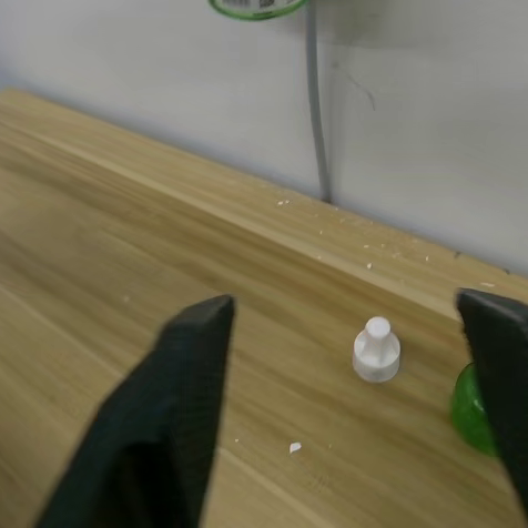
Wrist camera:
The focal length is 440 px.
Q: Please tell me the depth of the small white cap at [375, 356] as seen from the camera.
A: 24.0 cm
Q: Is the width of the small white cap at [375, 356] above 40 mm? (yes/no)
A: no
